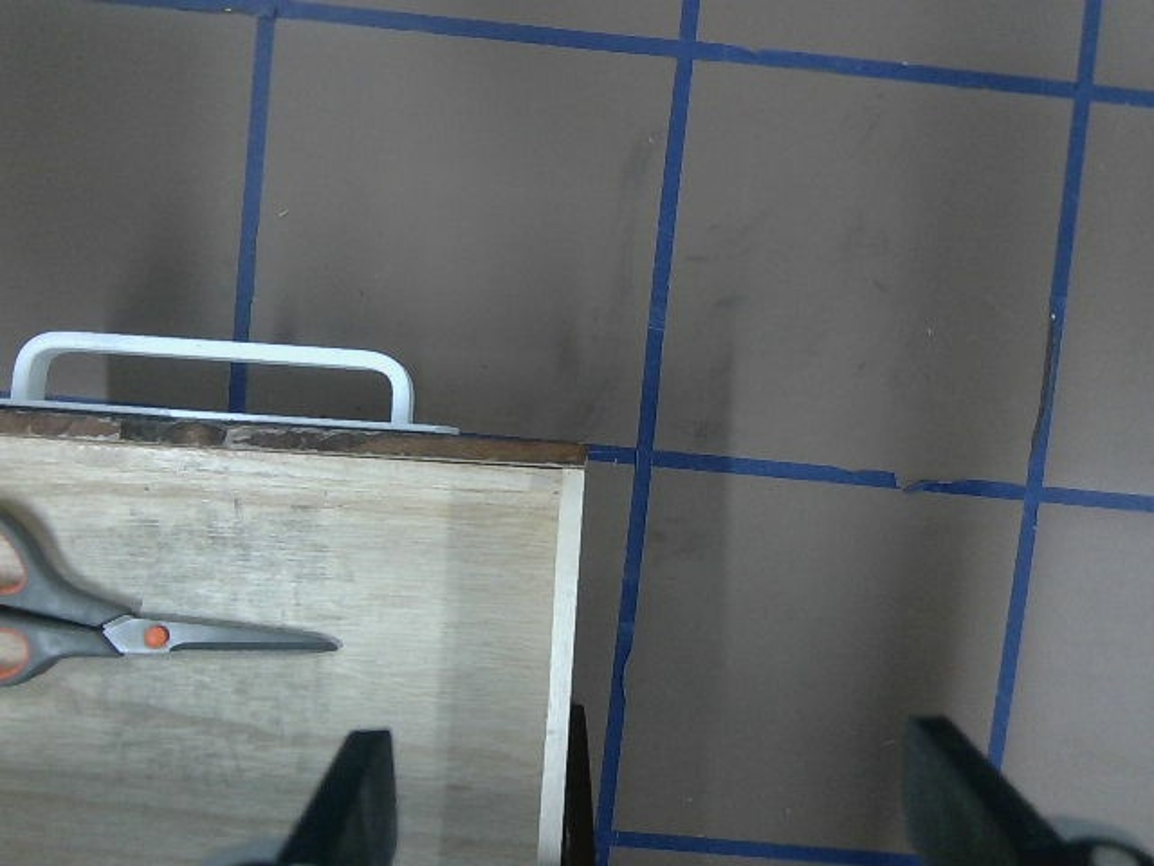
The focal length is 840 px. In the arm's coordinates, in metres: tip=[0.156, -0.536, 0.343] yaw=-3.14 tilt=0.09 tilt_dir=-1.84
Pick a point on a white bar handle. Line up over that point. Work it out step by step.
White bar handle: pixel (42, 350)
Going straight down, the gripper lands at: (593, 525)
Error right in the image ≈ -0.232 m
Error up in the image ≈ 0.096 m
Image right, in the arm's axes = (cos(yaw), sin(yaw)) = (cos(-3.14), sin(-3.14)) = (-1.000, -0.002)
Image up, in the arm's axes = (-sin(yaw), cos(yaw)) = (0.002, -1.000)
Move = error right × image right + error up × image up = -0.232 × (-1.000, -0.002) + 0.096 × (0.002, -1.000) = (0.232, -0.096) m
New position = tip + move = (0.156, -0.536) + (0.232, -0.096) = (0.388, -0.632) m
Distance to move = √(0.232² + (-0.096)²) = 0.251 m
Lined up before moving (within 0.02 m)? 0.251 ≥ 0.02, so no
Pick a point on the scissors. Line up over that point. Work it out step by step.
Scissors: pixel (49, 617)
Going straight down, the gripper lands at: (593, 525)
Error right in the image ≈ -0.247 m
Error up in the image ≈ -0.021 m
Image right, in the arm's axes = (cos(yaw), sin(yaw)) = (cos(-3.14), sin(-3.14)) = (-1.000, -0.002)
Image up, in the arm's axes = (-sin(yaw), cos(yaw)) = (0.002, -1.000)
Move = error right × image right + error up × image up = -0.247 × (-1.000, -0.002) + (-0.021) × (0.002, -1.000) = (0.247, 0.021) m
New position = tip + move = (0.156, -0.536) + (0.247, 0.021) = (0.403, -0.515) m
Distance to move = √(0.247² + 0.021²) = 0.248 m
Lined up before moving (within 0.02 m)? 0.248 ≥ 0.02, so no
